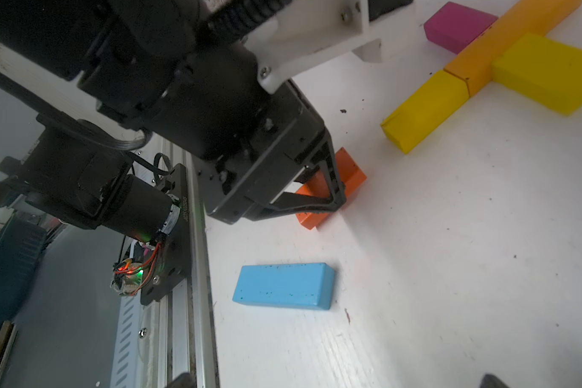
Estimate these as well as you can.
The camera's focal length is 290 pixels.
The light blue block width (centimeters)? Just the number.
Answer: 3.0
